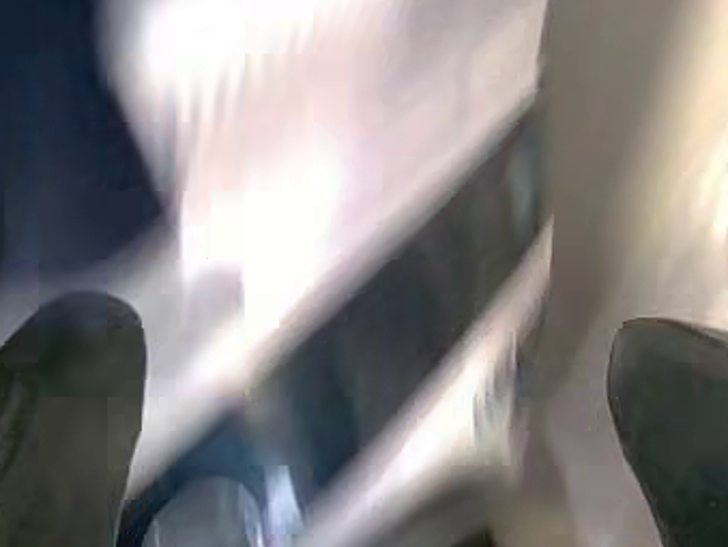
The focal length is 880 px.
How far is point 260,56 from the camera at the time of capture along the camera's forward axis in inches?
8.04

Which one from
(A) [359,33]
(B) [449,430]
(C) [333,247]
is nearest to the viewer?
(A) [359,33]

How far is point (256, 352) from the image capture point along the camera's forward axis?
304 mm

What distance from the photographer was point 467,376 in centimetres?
43.6

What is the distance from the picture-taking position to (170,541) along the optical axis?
0.949ft

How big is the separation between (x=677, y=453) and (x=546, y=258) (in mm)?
403

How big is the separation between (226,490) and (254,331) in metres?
0.059

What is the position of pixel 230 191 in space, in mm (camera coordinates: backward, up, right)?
(-230, 22, -35)

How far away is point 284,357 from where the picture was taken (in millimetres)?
317

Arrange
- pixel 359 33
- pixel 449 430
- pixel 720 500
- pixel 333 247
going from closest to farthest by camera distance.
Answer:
pixel 720 500 < pixel 359 33 < pixel 333 247 < pixel 449 430

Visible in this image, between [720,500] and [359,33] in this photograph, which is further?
[359,33]

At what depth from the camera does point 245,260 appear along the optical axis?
268 millimetres

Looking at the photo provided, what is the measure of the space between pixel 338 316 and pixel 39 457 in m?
0.271

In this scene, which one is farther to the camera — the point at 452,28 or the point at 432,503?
the point at 432,503

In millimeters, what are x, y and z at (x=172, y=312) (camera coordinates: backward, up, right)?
(-241, -11, -53)

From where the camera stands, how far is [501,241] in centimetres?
43.6

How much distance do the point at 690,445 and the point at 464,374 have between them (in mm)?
349

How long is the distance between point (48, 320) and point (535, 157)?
0.384 m

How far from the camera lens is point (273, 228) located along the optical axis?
10.85 inches

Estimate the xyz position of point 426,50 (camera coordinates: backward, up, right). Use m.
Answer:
(-0.299, 0.076, 0.021)

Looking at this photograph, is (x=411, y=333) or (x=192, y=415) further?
(x=411, y=333)

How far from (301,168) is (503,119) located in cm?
16.7

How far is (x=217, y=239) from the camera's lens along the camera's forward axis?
242mm
